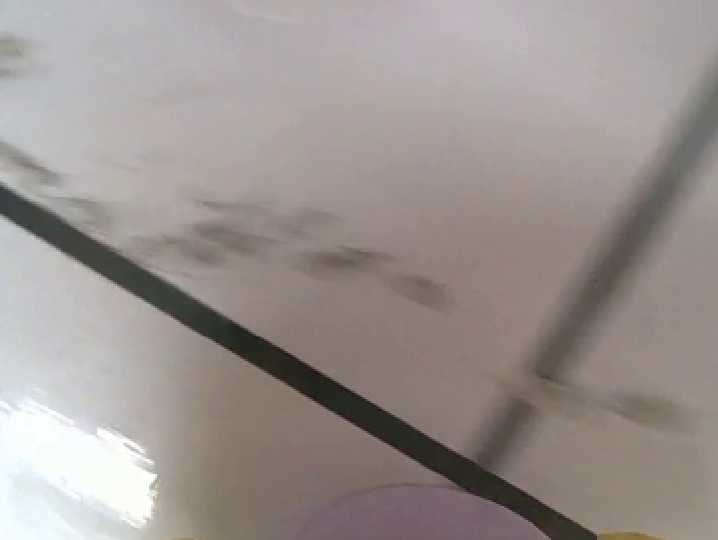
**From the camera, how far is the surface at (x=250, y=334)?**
10.7 cm

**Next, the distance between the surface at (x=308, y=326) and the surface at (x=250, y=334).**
0.8 cm

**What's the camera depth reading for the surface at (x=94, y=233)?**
10.6 cm

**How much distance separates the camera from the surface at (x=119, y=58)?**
10.3 cm

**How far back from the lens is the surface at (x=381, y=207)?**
10.4 cm

